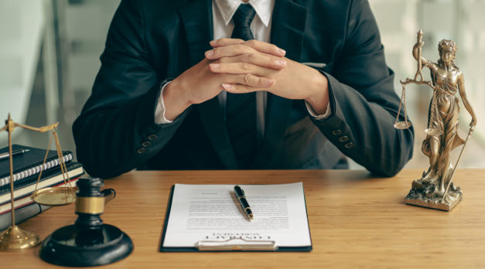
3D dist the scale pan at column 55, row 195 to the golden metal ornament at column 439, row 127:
2.0 feet
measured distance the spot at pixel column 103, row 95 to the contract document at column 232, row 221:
1.7 feet
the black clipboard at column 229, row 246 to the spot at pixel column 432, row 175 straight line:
1.2 feet
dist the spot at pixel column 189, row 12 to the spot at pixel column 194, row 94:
0.9 feet
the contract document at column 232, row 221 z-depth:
3.8 feet
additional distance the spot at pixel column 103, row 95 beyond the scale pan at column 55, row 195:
1.3 feet
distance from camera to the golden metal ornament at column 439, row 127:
3.9 feet
